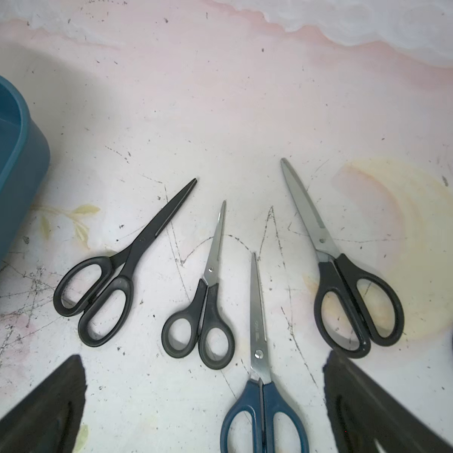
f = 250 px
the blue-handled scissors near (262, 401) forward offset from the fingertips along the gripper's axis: 0.062 metres.
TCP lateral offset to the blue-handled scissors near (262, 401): Right: 0.048 metres.
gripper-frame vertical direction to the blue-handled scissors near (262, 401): Down.
